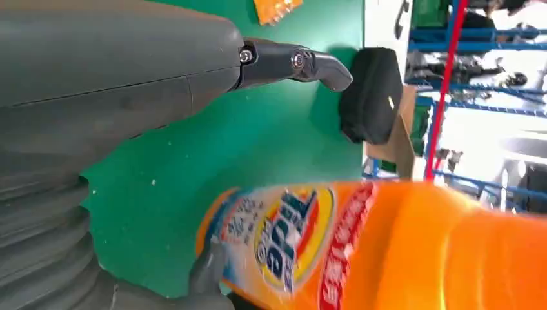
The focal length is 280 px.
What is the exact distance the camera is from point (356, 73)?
708 mm

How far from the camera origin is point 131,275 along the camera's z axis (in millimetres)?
317

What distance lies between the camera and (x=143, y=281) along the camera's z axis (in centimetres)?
33.2
